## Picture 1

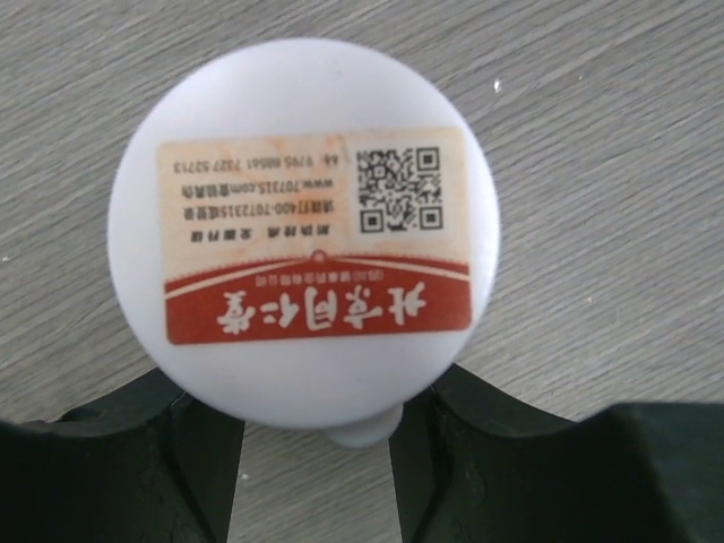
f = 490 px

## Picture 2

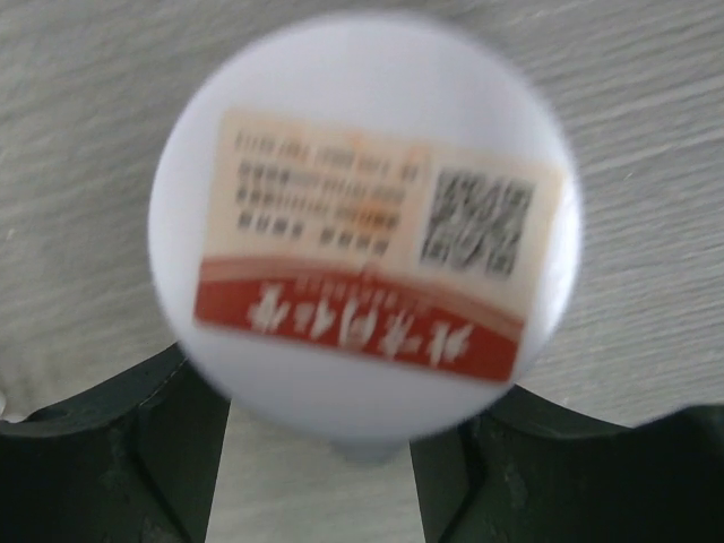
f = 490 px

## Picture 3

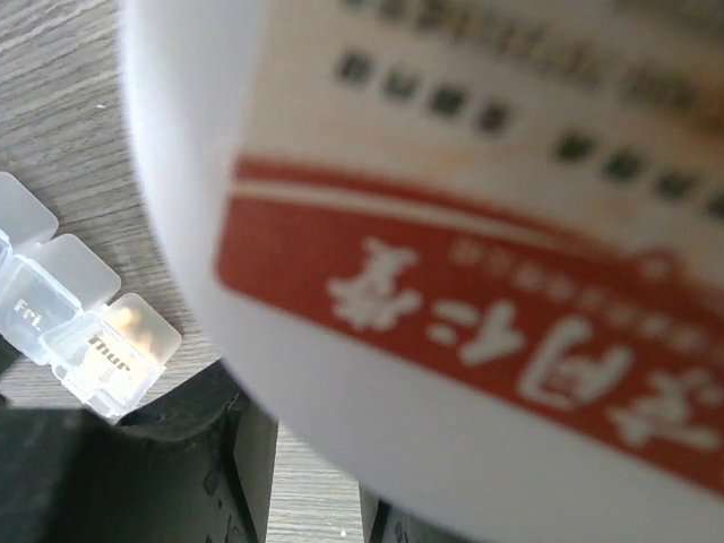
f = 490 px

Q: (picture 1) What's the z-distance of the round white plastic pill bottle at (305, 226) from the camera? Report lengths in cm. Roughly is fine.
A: 7 centimeters
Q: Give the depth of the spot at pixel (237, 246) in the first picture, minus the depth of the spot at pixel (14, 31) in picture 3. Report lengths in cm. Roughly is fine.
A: -6 centimeters
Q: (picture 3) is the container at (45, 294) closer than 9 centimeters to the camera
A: no
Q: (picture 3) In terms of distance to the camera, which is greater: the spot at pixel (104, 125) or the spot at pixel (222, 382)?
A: the spot at pixel (104, 125)
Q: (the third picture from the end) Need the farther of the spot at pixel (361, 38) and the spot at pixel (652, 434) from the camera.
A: the spot at pixel (361, 38)
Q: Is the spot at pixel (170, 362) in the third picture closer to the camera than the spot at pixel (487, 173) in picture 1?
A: no
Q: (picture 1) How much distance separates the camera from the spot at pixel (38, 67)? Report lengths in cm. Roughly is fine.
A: 15 centimeters
